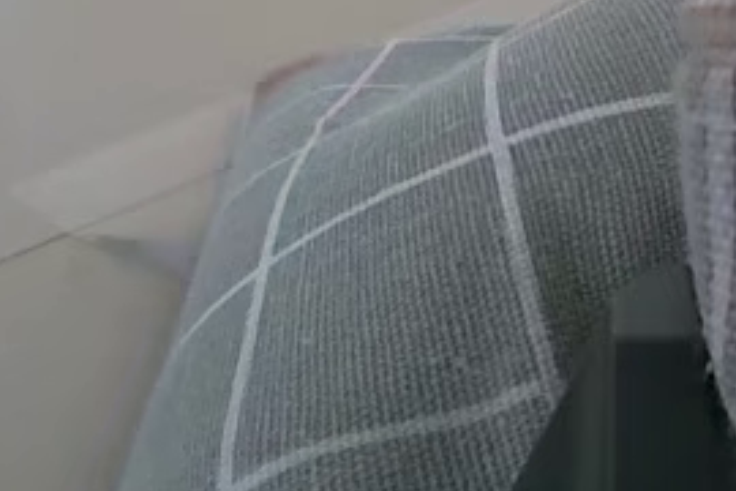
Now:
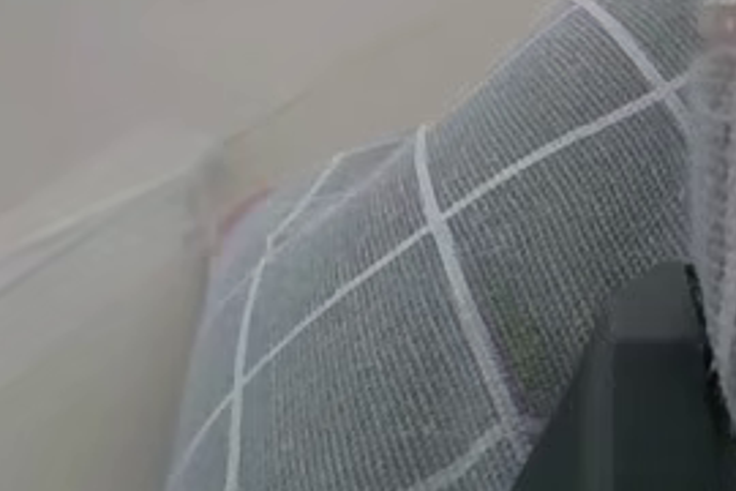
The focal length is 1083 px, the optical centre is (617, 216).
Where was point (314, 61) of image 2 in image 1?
out of view
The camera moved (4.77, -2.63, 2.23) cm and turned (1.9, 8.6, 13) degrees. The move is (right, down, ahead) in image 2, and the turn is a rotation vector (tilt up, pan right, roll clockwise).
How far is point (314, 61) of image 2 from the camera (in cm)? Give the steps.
In image 1: out of view, so can't triangulate
Depth by eye ≈ 34.6 cm
